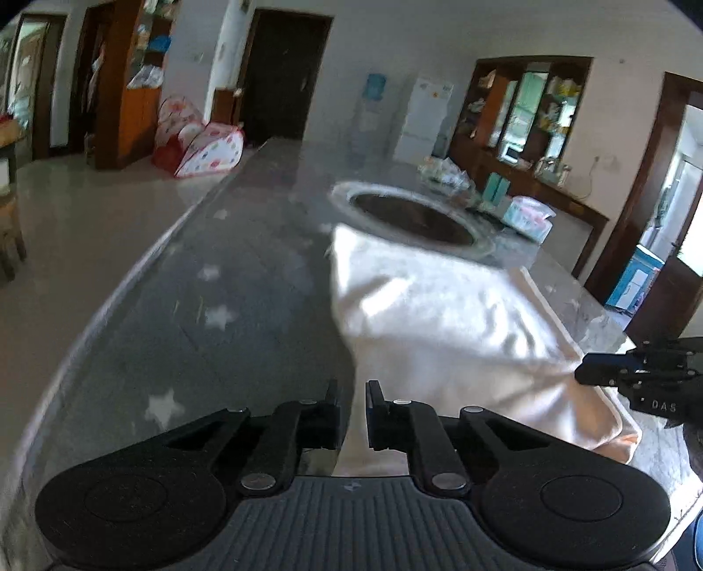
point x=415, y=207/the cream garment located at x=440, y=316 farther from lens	point x=415, y=207
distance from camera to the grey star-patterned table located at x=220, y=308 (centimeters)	24.6
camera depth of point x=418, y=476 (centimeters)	6.4
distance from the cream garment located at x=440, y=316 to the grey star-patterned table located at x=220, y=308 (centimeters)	19.6
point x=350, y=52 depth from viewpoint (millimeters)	3317
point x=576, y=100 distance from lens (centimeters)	194.8
